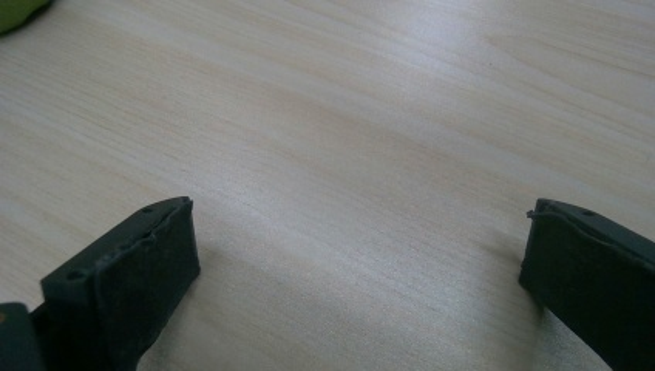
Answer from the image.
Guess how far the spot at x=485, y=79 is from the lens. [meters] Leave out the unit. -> 0.131
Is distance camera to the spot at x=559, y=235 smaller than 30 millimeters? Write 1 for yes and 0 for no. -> 0
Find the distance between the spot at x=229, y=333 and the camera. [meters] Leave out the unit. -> 0.091
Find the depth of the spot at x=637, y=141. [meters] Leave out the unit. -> 0.119
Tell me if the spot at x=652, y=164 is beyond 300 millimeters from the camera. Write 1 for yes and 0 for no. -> 0
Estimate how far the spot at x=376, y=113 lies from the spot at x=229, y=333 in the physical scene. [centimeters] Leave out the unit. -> 8.6
